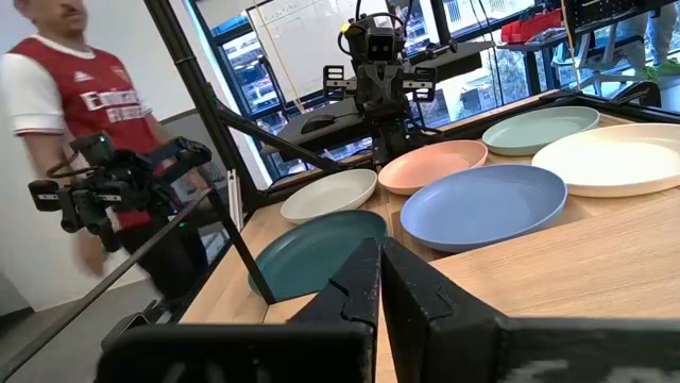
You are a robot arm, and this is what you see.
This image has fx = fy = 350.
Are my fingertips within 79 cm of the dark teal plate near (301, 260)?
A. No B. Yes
B
